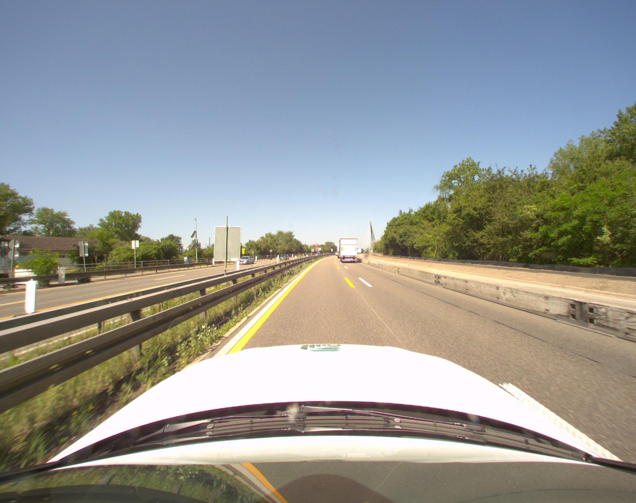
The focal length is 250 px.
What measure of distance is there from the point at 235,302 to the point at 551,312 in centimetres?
763

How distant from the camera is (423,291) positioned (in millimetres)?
9244

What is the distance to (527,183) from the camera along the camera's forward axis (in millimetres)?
20904

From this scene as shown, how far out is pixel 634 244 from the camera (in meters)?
12.6

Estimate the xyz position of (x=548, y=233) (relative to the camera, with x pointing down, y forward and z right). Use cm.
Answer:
(-119, 1634, 1513)

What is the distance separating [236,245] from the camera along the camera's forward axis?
11.5m

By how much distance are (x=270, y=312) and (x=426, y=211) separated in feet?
194

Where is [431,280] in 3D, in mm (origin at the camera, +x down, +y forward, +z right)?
(1320, 11402, 5212)

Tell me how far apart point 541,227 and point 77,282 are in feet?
109

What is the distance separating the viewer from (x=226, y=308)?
21.8 ft

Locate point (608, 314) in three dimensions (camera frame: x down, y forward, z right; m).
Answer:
(1.08, 4.36, 5.09)

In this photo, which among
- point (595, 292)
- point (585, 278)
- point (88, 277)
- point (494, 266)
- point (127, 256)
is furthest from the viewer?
point (127, 256)

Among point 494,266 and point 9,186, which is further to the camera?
point 9,186

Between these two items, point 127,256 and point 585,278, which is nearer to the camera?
point 585,278

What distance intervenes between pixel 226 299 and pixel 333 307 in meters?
2.78

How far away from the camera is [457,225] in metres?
28.8

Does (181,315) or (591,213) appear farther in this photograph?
(591,213)

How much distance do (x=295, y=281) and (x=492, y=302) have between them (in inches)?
327

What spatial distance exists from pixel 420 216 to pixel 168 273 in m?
44.6

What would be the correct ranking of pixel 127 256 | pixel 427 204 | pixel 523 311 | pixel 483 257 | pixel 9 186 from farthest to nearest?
pixel 9 186, pixel 427 204, pixel 127 256, pixel 483 257, pixel 523 311

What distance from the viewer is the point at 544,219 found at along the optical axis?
60.9 ft

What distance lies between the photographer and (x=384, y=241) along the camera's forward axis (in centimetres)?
7108

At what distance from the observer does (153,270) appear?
29.5 meters
